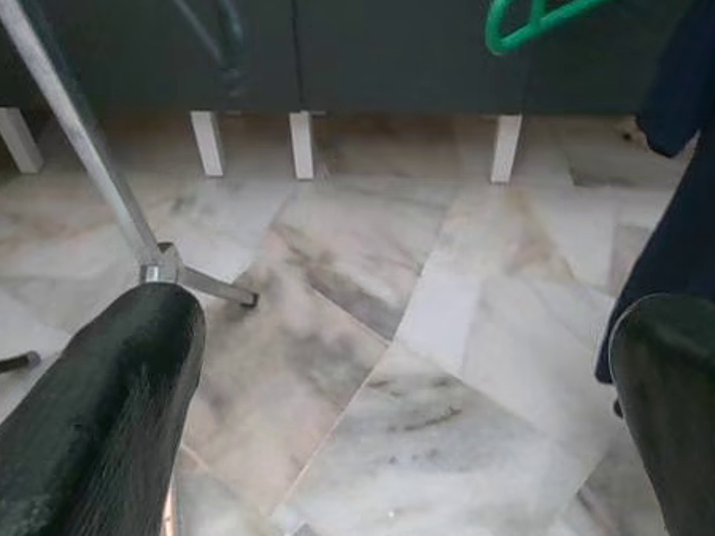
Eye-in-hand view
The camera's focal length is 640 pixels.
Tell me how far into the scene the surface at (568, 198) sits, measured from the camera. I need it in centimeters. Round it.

About 121cm

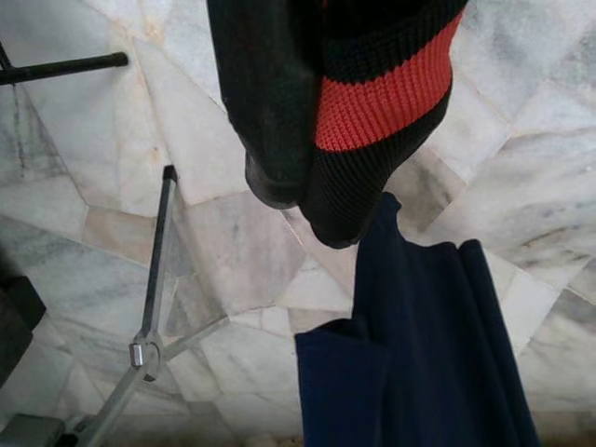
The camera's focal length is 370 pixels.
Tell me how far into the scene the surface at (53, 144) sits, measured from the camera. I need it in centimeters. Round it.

About 77cm

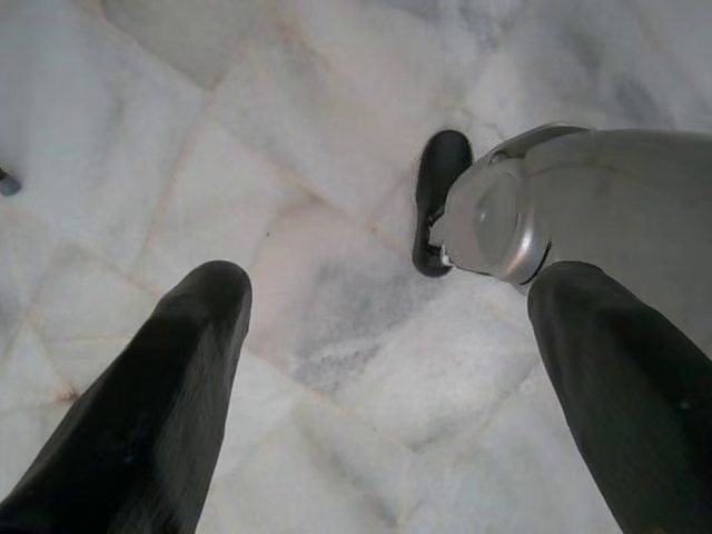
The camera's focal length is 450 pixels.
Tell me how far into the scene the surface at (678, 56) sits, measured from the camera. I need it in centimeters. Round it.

About 55cm

